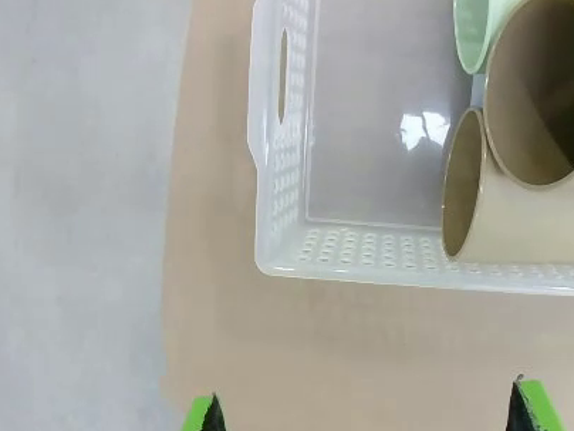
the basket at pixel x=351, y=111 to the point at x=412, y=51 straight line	2 inches
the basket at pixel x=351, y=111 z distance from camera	13 inches
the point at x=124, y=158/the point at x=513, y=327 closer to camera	the point at x=513, y=327
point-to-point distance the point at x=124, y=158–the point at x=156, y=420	30 inches
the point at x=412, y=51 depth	12 inches
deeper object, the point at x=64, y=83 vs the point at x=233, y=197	the point at x=64, y=83
